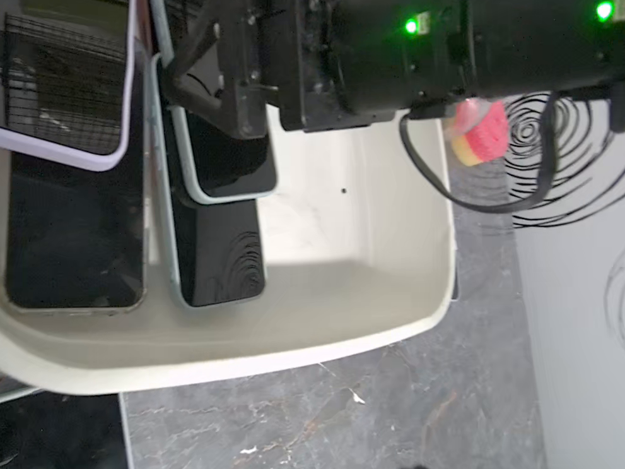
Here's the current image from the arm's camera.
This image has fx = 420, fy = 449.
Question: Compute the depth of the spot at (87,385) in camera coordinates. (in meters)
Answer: It's 0.135 meters away.

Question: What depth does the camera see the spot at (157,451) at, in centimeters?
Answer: I'd say 23.1 centimeters.

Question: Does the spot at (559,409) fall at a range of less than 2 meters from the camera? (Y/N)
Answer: Y

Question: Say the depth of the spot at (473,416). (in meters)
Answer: The depth is 0.519 meters.

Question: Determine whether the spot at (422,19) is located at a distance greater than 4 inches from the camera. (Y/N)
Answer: Y

